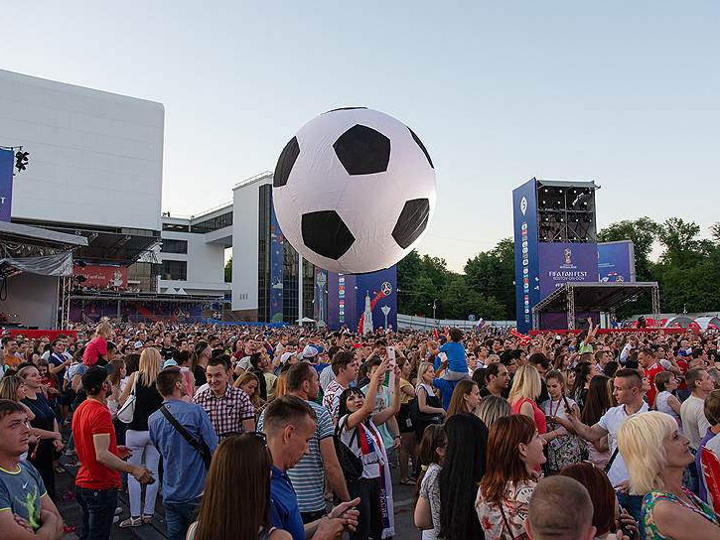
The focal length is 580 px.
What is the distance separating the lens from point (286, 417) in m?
2.67

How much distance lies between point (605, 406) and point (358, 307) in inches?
1147

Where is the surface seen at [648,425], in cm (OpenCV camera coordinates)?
(136, 73, 271)

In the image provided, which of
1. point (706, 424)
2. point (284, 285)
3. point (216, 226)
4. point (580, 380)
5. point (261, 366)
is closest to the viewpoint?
point (706, 424)

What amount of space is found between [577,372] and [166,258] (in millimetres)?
60837

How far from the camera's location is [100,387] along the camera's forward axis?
4357mm

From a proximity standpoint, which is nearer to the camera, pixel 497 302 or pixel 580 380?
pixel 580 380

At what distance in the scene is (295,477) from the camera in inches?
141

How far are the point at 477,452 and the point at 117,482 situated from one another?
111 inches

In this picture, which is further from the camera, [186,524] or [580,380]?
[580,380]

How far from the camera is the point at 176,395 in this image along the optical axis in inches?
161

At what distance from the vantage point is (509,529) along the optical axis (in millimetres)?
2637

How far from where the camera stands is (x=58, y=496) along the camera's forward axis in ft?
22.7

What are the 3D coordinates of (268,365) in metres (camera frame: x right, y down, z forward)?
(-1.34, 1.41, 8.57)

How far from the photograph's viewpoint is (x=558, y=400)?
507cm

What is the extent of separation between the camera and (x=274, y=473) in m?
2.46

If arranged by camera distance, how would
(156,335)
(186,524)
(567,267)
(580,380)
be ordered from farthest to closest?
(567,267) > (156,335) > (580,380) > (186,524)

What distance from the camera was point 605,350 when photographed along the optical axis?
10700mm

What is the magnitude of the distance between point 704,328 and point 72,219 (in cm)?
4379

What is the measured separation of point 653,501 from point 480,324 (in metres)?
27.7

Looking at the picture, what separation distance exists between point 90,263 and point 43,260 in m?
31.4

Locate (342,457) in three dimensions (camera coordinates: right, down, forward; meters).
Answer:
(-0.12, 1.29, 3.99)

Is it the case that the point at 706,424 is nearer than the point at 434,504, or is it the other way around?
the point at 434,504
